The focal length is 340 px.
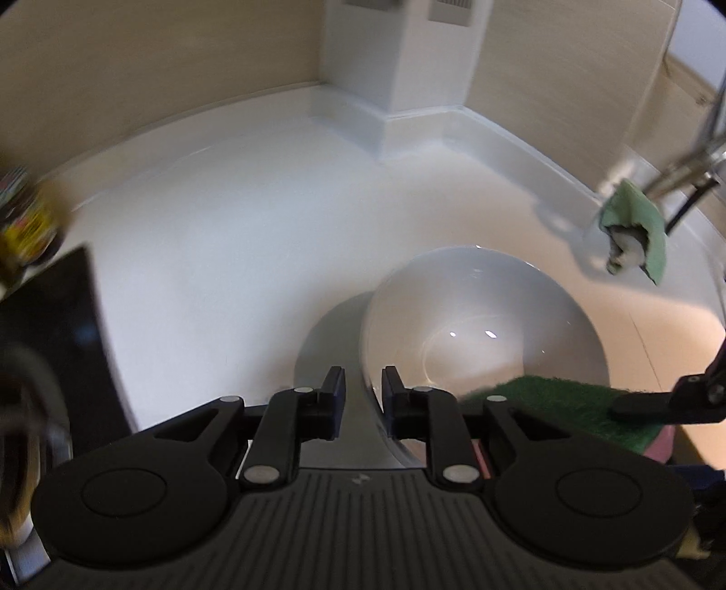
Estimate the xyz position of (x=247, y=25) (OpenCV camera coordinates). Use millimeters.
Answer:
(-141, -331, 295)

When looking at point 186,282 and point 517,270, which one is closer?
point 517,270

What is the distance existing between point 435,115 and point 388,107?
85 mm

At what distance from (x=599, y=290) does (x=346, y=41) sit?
0.44 metres

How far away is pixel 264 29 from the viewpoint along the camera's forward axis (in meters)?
0.31

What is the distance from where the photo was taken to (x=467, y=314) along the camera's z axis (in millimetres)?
224

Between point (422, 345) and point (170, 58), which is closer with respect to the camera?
point (422, 345)

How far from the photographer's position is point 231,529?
0.04 meters

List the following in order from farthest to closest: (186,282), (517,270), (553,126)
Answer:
(553,126) → (186,282) → (517,270)

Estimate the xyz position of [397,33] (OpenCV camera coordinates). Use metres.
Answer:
(0.038, -0.292, 0.290)

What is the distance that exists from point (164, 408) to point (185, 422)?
15.7 cm

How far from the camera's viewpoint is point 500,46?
0.33 metres

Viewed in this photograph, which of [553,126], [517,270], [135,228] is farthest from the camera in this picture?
[553,126]

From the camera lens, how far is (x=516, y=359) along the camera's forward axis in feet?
0.71

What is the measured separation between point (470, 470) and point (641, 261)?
18.23 inches

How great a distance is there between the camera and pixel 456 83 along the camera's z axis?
0.39 meters

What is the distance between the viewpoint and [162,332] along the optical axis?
231 millimetres

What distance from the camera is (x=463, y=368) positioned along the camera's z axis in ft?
0.72

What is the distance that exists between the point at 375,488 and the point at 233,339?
0.671 ft

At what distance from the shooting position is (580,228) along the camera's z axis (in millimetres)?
369

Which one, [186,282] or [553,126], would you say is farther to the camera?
[553,126]

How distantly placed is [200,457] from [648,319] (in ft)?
1.51

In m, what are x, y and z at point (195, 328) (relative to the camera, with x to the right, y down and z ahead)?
(-0.129, 0.023, 0.238)
